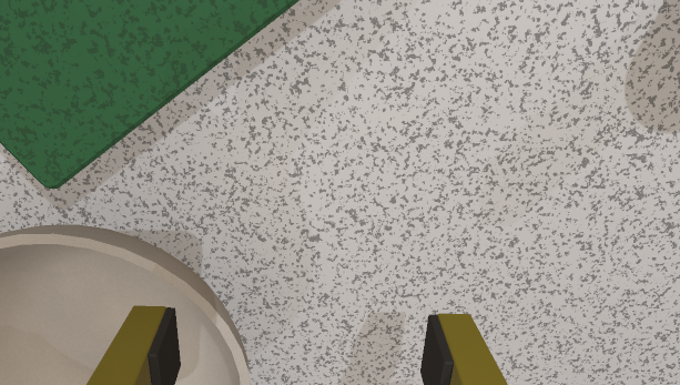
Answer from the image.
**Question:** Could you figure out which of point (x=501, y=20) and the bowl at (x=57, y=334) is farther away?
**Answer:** The bowl at (x=57, y=334) is farther.

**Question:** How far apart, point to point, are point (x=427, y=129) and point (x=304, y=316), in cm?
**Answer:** About 7.7 centimetres, straight-line.

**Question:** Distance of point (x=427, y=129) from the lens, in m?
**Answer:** Close to 0.162 metres.

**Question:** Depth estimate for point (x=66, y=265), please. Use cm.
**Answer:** Approximately 17.1 centimetres.

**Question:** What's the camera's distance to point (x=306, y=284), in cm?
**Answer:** Maybe 18.2 centimetres.

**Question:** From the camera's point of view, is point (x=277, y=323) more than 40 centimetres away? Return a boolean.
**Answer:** false

